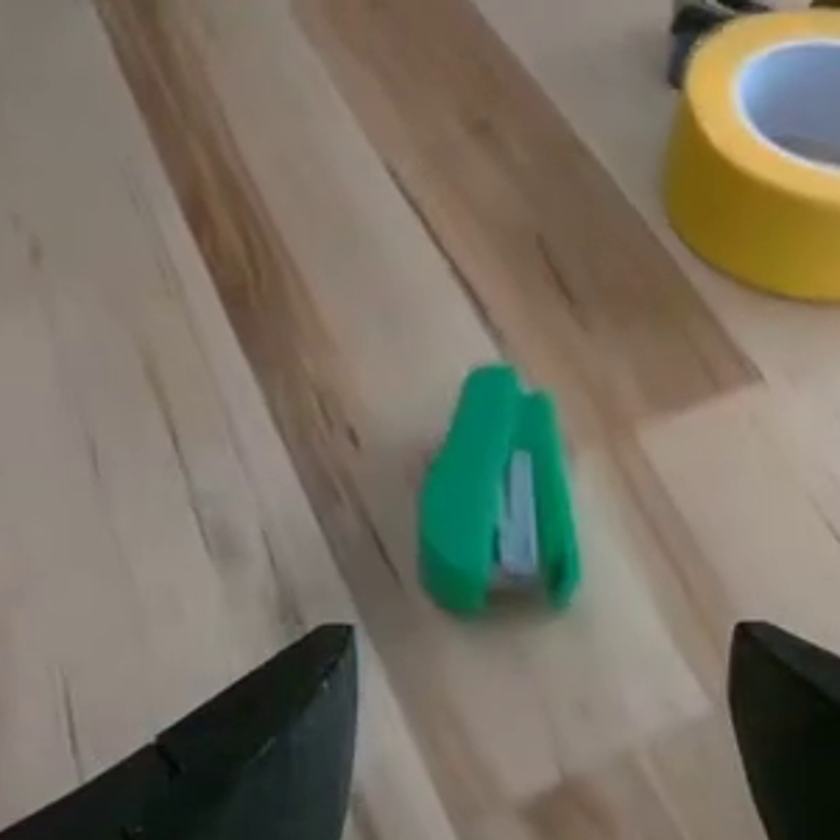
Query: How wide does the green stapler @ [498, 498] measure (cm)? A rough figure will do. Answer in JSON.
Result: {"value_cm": 2}
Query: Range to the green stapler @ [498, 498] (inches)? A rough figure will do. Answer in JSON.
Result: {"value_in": 5}
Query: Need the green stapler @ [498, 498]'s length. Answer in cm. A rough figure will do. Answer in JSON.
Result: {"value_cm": 4}
